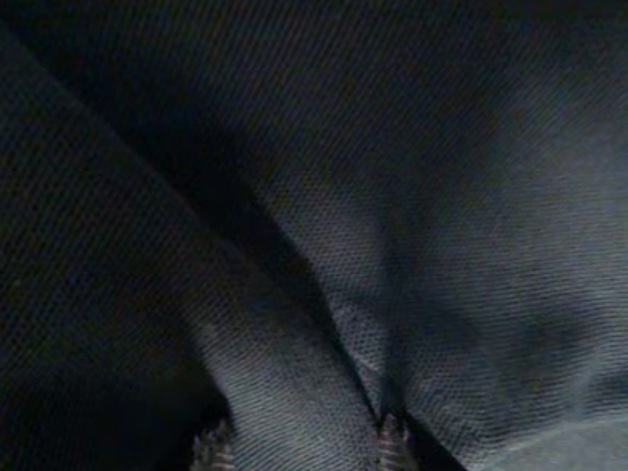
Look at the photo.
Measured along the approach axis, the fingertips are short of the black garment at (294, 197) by 0.014 meters.
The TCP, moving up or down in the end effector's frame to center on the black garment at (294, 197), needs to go 0.042 meters up.
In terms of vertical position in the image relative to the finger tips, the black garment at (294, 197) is further up.
